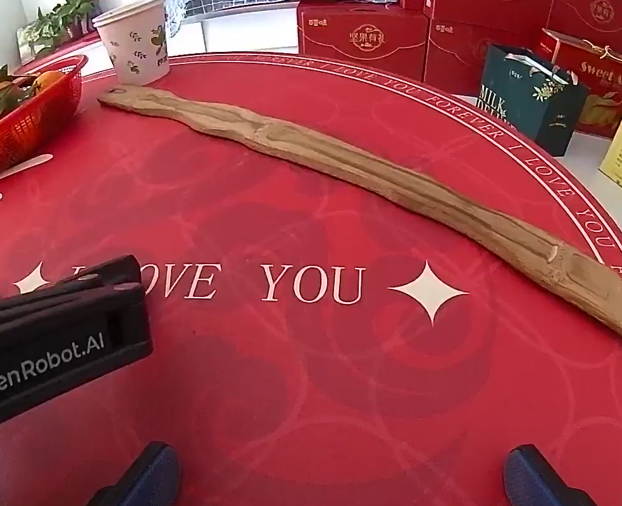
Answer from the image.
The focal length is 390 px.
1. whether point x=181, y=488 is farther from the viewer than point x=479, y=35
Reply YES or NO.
NO
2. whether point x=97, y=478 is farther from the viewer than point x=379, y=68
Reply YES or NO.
NO
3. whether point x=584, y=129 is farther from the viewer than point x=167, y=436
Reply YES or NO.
YES
